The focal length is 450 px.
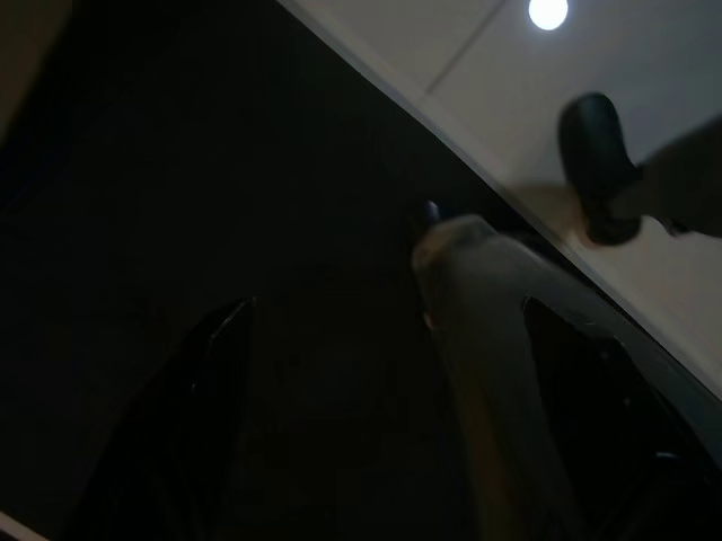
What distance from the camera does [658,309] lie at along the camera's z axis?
1.983 feet

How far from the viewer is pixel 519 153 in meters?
0.557

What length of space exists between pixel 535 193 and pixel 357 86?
0.844ft

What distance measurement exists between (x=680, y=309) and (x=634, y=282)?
0.264 ft

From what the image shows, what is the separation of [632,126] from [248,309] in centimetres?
60.2

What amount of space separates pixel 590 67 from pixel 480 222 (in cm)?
38.4

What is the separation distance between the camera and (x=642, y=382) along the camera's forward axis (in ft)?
0.252

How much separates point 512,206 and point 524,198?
0.017 metres

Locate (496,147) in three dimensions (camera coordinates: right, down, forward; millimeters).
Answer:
(167, -153, 554)

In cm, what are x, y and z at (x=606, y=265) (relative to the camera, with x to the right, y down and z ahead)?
(32.4, -0.8, 59.3)

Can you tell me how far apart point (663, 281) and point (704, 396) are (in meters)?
0.576

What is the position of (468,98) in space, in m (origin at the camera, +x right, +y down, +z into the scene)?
(0.129, -0.209, 0.542)

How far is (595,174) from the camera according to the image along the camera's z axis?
54.9 cm

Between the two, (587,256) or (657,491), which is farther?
(587,256)

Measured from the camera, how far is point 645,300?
1.973 ft

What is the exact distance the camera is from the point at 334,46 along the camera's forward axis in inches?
20.62

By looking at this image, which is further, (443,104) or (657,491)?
(443,104)

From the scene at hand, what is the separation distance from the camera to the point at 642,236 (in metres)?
0.591

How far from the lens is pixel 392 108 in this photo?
21.16 inches

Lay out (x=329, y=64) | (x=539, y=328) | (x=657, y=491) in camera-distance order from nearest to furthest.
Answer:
1. (x=657, y=491)
2. (x=539, y=328)
3. (x=329, y=64)

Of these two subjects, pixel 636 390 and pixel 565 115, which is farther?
pixel 565 115

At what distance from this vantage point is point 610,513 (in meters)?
0.072

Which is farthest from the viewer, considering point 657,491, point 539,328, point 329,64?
point 329,64
